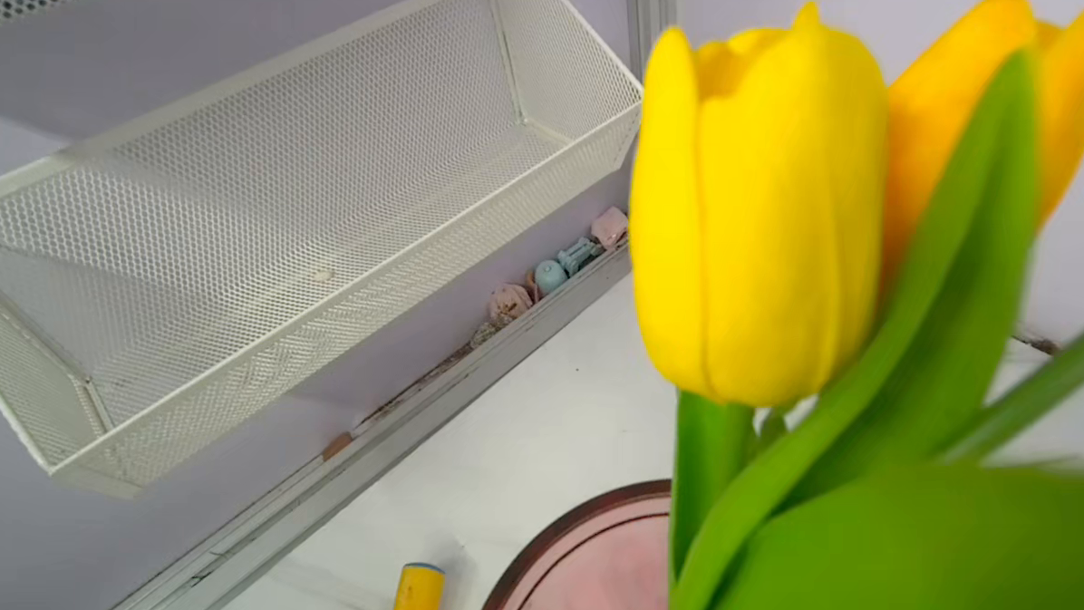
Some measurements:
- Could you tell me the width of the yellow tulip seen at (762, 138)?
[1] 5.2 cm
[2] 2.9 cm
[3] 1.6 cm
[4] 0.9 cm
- [2]
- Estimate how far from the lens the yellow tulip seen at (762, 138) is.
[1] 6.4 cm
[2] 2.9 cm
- [1]
